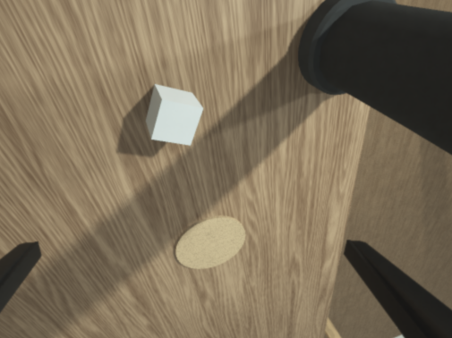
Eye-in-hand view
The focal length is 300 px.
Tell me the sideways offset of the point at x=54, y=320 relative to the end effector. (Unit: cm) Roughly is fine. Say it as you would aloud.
left: nineteen centimetres
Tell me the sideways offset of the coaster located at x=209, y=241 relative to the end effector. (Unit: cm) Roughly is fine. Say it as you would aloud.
right: two centimetres
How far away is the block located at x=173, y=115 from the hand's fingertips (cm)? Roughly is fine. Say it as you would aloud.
sixteen centimetres
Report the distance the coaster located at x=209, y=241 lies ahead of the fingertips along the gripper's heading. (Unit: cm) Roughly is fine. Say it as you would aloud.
twenty-four centimetres
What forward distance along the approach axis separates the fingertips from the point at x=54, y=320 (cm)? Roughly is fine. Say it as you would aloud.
twenty-one centimetres
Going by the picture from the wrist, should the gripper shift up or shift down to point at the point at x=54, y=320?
down
